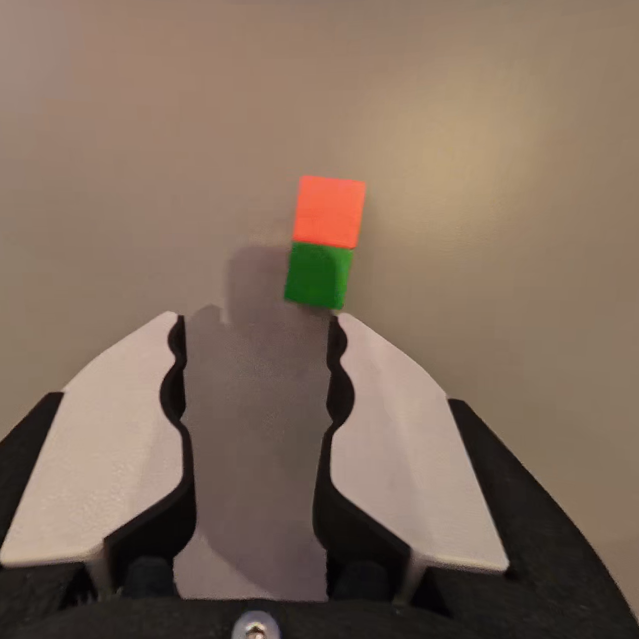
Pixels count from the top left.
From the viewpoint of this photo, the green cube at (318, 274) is 0.17 metres away.
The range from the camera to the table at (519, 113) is 0.18 metres.
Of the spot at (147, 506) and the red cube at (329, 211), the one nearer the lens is the spot at (147, 506).
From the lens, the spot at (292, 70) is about 0.18 metres away.
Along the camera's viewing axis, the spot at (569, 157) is 0.18 metres out.
